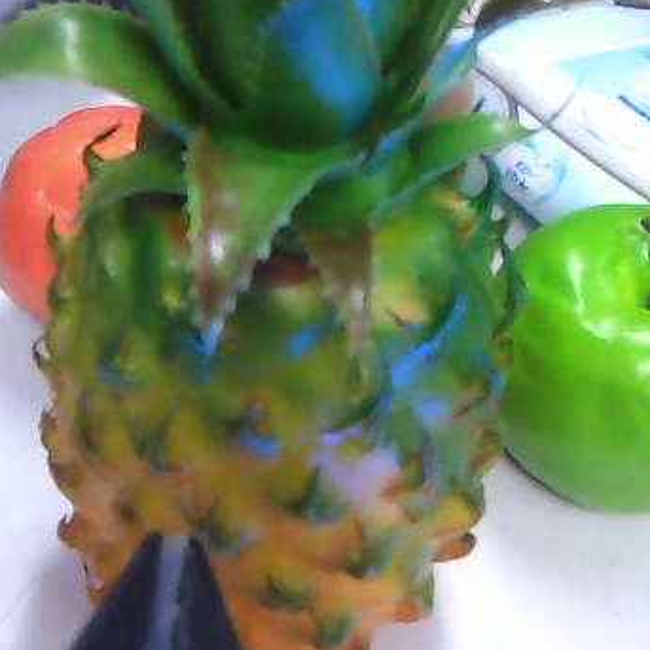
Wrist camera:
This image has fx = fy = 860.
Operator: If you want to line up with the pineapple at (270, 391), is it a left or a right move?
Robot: The pineapple at (270, 391)? right.
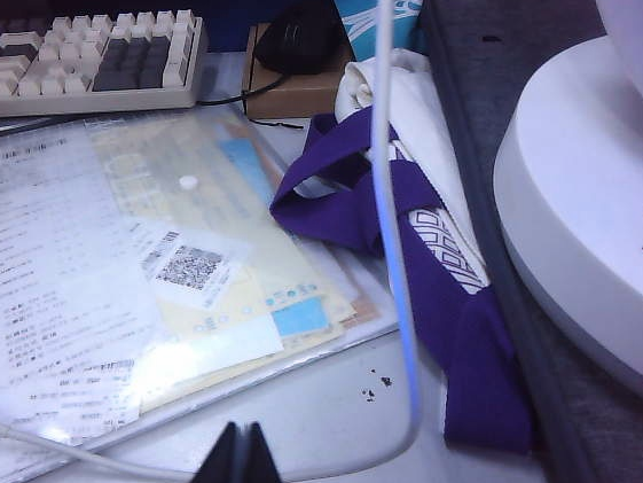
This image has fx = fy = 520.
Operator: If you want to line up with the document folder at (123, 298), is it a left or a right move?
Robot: The document folder at (123, 298)? left.
